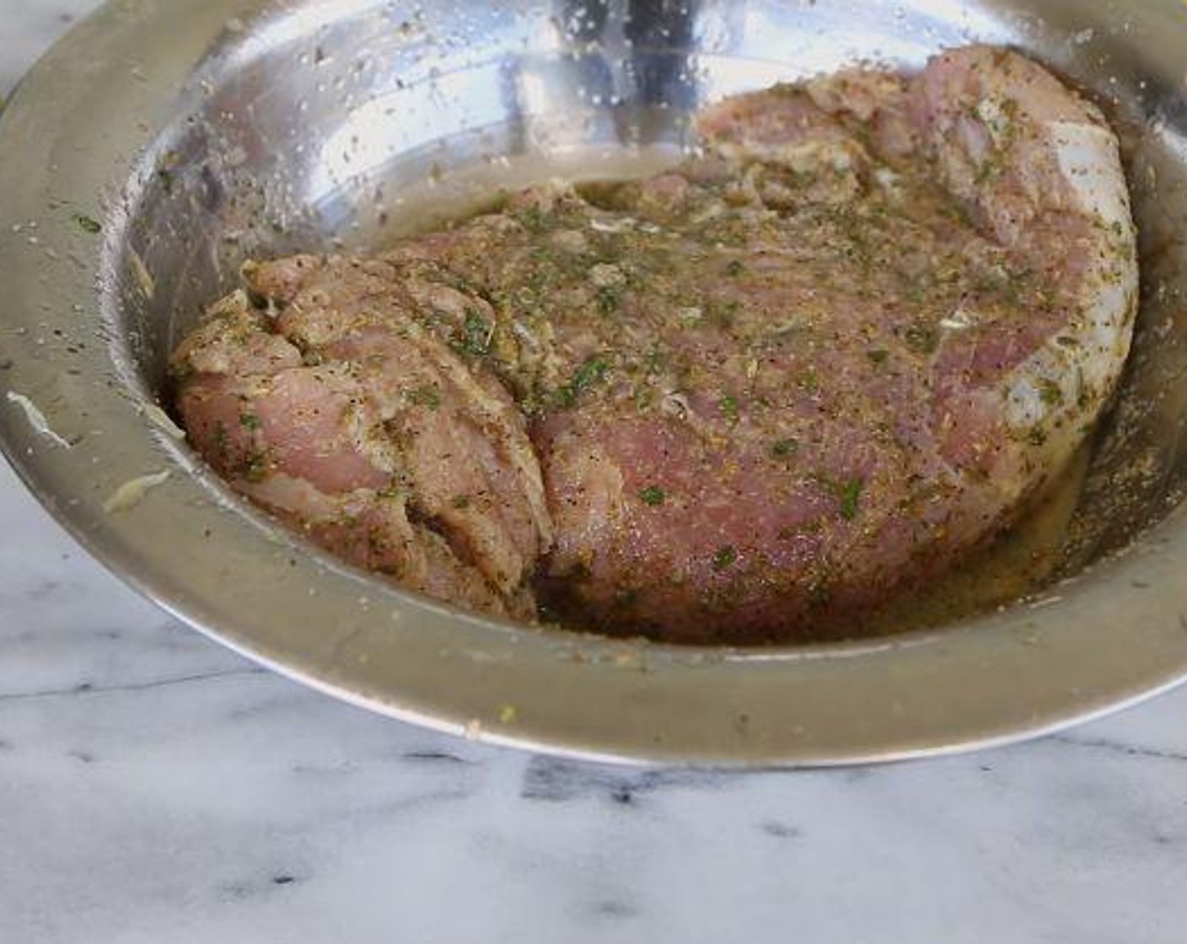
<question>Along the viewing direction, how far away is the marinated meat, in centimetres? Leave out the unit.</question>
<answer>51.4</answer>
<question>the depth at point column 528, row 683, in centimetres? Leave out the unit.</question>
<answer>42.1</answer>
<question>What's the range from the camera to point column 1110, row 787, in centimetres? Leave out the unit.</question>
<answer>48.3</answer>
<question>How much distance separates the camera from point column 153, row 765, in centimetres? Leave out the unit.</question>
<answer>47.2</answer>
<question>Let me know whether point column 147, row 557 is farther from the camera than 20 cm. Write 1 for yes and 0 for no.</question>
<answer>1</answer>
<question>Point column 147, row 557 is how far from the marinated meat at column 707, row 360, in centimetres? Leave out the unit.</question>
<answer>14.0</answer>
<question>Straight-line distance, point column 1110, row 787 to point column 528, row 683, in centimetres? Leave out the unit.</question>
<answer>13.8</answer>
